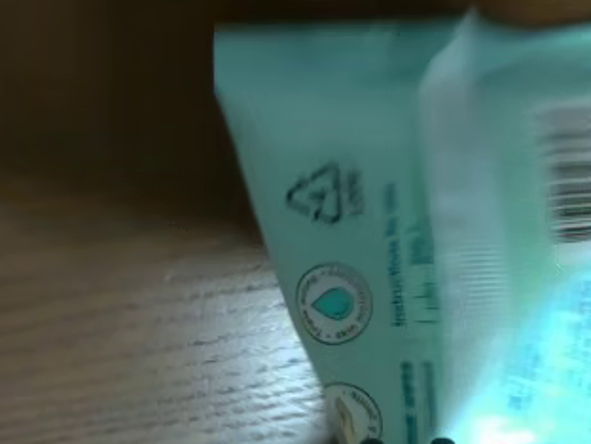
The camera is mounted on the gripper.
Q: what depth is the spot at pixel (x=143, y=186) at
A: Depth: 12.1 centimetres.
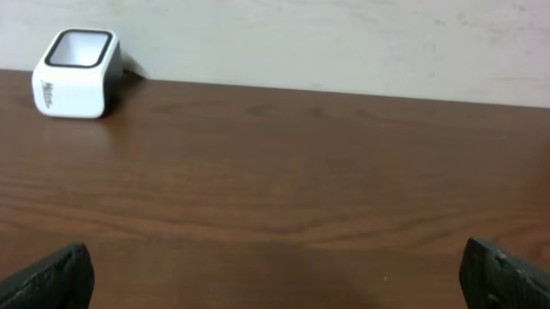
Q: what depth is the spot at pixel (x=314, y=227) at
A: Depth: 34.0 centimetres.
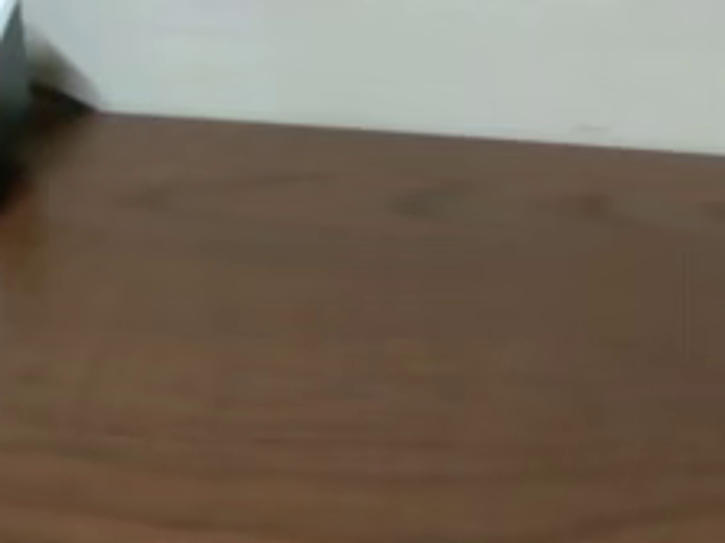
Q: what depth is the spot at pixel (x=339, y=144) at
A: Depth: 58.5 centimetres.
